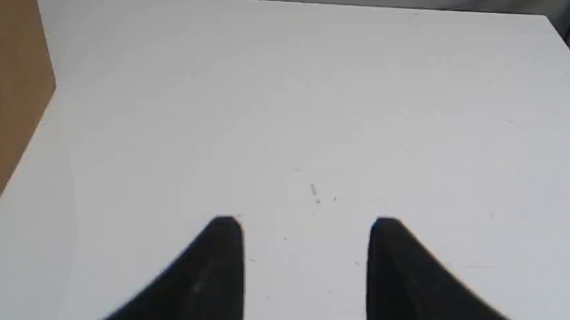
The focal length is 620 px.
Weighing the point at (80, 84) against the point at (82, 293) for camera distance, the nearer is the point at (82, 293).
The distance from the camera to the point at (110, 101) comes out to 49 centimetres.
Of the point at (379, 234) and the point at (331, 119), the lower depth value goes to the point at (379, 234).
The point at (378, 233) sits 11 centimetres from the camera.
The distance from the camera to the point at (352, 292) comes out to 35 centimetres.
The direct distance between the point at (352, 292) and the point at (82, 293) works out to 15 centimetres.
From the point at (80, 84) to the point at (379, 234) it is 45 centimetres.
